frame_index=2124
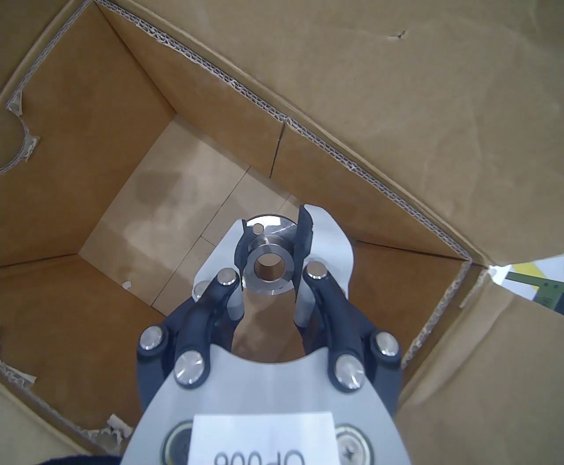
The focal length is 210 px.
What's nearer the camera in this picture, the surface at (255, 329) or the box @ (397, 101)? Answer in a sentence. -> The box @ (397, 101) is nearer the lens.
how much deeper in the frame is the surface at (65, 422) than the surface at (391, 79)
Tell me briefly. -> Looks like 3.8 cm.
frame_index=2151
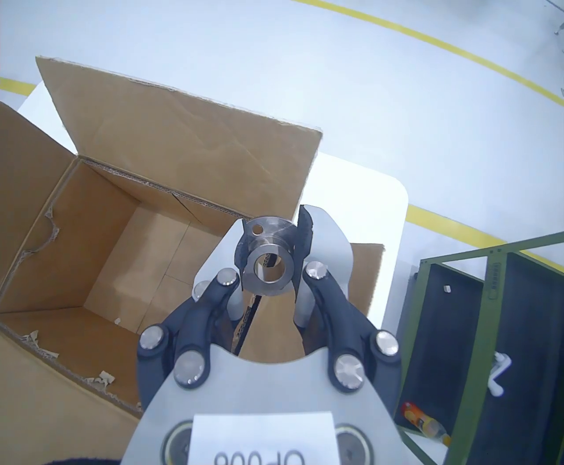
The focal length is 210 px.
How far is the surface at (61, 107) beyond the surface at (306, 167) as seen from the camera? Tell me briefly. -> 3.9 cm more distance.
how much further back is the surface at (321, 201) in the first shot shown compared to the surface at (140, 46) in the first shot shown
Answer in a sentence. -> The surface at (321, 201) in the first shot shown is 7.8 cm farther back.
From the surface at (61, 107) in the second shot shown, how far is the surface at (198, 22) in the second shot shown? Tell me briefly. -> Looks like 178.9 cm.
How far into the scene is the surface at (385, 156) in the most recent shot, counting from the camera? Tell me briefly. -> Somewhere near 117.2 cm.
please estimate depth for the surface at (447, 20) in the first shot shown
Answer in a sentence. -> It's roughly 5.6 cm from the lens.
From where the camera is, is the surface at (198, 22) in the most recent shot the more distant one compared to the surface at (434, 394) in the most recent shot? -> yes
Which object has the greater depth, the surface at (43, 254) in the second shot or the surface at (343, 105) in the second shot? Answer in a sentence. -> The surface at (343, 105) in the second shot is the more distant one.
